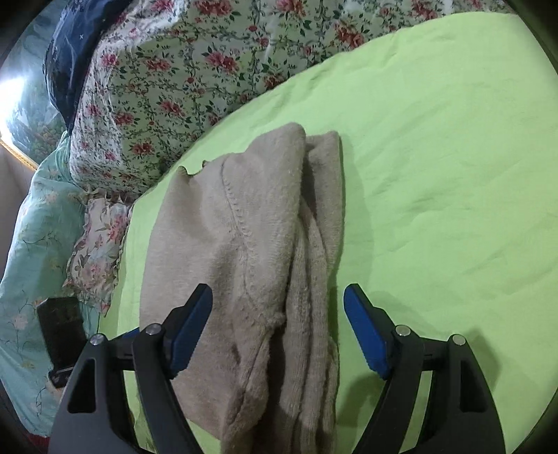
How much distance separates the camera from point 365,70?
0.189 metres

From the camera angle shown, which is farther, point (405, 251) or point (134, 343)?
point (405, 251)

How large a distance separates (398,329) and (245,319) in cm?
8.3

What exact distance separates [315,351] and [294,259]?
0.056m

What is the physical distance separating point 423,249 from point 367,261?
38 mm

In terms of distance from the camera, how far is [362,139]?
0.165 metres

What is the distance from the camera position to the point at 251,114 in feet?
0.987

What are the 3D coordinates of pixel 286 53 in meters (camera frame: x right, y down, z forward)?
(0.015, -0.272, 0.246)

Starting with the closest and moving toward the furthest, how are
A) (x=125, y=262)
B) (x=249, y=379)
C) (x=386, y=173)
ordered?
(x=249, y=379), (x=386, y=173), (x=125, y=262)

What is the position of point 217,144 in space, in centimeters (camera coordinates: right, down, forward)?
(-9.9, -14.7, 33.3)

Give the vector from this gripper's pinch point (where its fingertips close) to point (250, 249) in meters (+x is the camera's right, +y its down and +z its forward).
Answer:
(-0.019, -0.025, 0.016)

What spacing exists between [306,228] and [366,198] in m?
0.049

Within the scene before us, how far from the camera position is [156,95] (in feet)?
0.985

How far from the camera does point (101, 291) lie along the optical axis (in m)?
0.557

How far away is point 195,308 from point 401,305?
0.359 feet

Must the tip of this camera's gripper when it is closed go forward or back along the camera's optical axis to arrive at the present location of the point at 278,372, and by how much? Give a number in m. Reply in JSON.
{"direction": "back", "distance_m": 0.025}

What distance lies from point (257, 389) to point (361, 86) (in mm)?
280

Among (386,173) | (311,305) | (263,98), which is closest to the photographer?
(311,305)

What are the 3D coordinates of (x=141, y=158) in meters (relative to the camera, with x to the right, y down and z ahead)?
(-0.329, -0.181, 0.429)

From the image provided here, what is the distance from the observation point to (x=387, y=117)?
15.2cm

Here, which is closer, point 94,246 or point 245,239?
point 245,239

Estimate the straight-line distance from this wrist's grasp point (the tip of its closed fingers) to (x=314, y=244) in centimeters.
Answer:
3.8

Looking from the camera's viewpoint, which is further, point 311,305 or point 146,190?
point 146,190

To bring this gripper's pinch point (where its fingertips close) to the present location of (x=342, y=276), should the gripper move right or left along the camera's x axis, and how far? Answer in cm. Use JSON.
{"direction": "right", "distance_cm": 4.2}

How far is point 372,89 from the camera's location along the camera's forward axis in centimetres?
17.4

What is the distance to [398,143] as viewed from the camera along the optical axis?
0.139 m

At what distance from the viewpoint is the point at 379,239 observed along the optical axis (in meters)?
0.129
